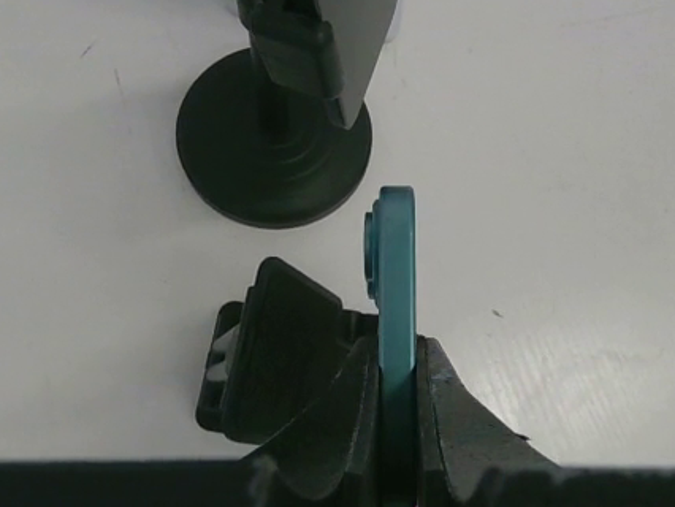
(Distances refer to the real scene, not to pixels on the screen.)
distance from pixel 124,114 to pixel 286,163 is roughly 101 mm
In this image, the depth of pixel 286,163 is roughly 358 mm.
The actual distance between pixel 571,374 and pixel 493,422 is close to 281 mm.
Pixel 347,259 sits 360 mm from the camera.
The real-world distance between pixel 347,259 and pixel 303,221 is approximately 33 mm.
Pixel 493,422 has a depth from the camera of 91 mm.
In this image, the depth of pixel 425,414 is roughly 95 mm.
